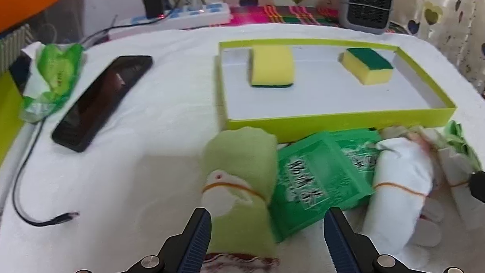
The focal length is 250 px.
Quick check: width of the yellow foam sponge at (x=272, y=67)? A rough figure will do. 2 in
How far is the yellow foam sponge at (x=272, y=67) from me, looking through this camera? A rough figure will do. 10 in
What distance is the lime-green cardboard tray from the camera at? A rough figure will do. 8 in
